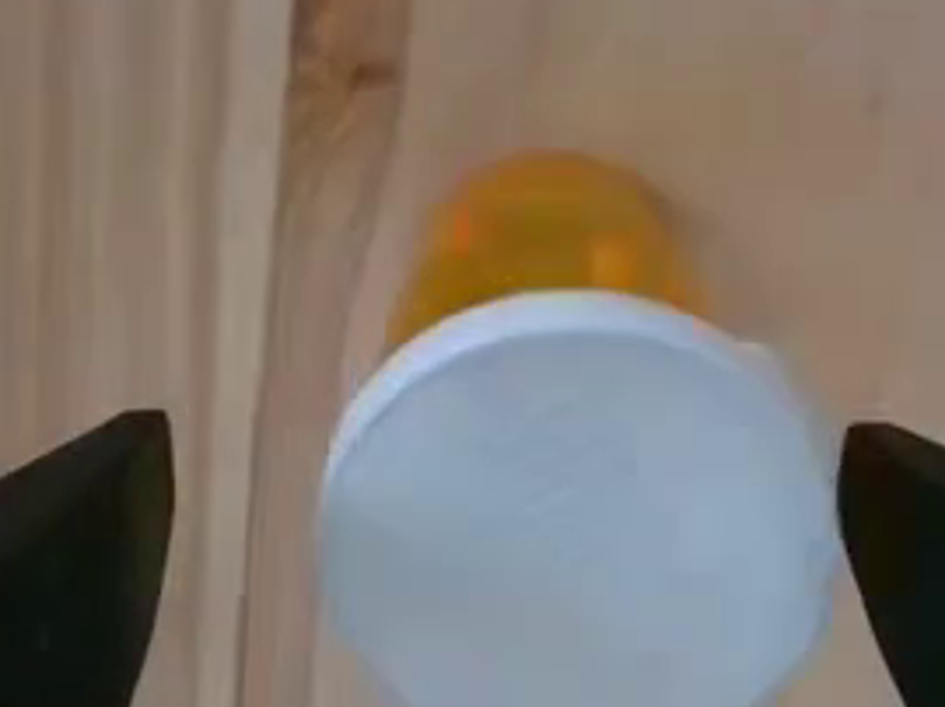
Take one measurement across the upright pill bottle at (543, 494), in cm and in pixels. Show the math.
Real size ≈ 4.5 cm
Edge pixels: (349, 639), (748, 343)
Size in the image = √((748 − 349)² + (639 − 343)²) = 497 px
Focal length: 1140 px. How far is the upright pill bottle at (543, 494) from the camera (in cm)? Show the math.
Distance = focal length × real size ÷ size in the image = 1140 × 4.5 ÷ 497 = 10.3 cm
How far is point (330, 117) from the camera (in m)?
0.15
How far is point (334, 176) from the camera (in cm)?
15.7
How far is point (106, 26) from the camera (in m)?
0.15
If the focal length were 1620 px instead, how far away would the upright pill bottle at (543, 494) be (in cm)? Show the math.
Distance = focal length × real size ÷ size in the image = 1620 × 4.5 ÷ 497 = 14.7 cm
